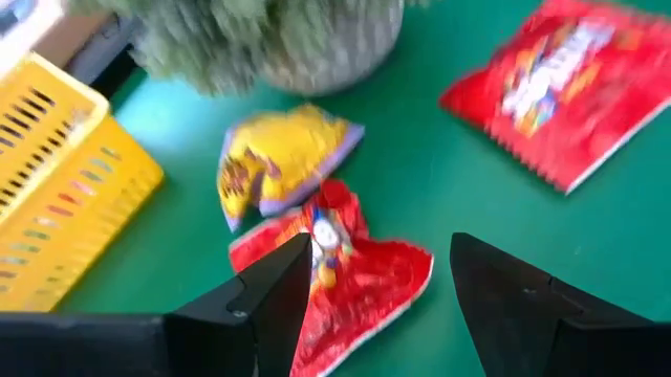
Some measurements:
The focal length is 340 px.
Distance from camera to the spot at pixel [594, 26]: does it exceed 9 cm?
yep
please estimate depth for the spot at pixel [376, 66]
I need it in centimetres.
19.3 cm
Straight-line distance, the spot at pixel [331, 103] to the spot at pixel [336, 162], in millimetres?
48 mm
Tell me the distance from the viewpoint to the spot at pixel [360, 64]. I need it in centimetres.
16.6 cm
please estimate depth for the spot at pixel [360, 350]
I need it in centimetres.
13.1 cm
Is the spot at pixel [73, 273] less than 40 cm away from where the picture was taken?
yep
